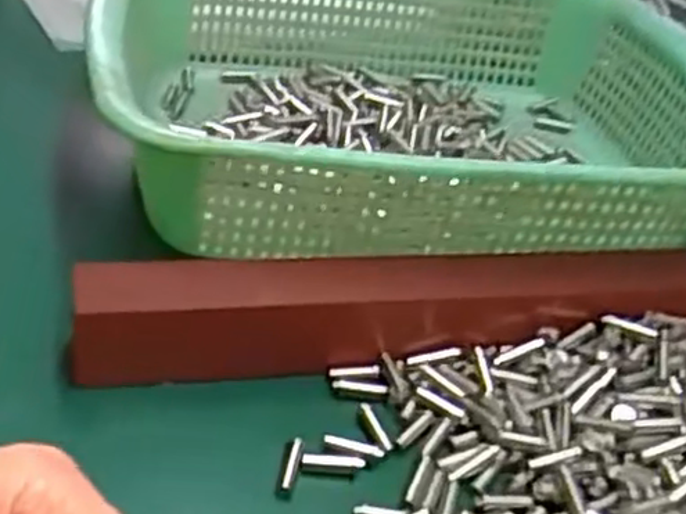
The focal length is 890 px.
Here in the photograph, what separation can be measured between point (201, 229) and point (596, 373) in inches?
6.44

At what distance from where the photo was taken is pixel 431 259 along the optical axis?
1.184ft

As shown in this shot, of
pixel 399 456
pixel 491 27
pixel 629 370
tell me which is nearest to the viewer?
pixel 399 456

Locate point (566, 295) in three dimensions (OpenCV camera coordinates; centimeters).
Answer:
(8.8, 1.5, 35.9)

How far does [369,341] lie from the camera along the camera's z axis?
343 mm

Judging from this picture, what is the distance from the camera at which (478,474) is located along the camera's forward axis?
0.318 metres

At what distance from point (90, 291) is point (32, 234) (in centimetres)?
9.6

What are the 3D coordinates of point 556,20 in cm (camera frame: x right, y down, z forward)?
(12.7, -14.2, 53.8)

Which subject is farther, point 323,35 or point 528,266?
point 323,35

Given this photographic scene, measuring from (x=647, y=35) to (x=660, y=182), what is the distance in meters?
0.167

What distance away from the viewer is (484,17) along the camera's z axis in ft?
1.700

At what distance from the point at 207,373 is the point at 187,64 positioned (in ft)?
0.768

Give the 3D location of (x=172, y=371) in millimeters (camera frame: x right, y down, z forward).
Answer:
(-63, 42, 324)

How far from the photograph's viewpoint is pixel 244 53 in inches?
20.30

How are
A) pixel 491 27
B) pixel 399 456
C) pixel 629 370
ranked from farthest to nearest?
pixel 491 27
pixel 629 370
pixel 399 456

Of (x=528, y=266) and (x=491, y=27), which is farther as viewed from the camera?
(x=491, y=27)

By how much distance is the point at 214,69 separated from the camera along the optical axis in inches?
19.97

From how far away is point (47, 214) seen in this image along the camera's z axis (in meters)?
0.382

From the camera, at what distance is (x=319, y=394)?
33.9cm

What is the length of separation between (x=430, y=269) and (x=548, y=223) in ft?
0.180

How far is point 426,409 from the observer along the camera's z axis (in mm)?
337

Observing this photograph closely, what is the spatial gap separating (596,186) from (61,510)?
0.248m

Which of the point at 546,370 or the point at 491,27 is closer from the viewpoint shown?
the point at 546,370
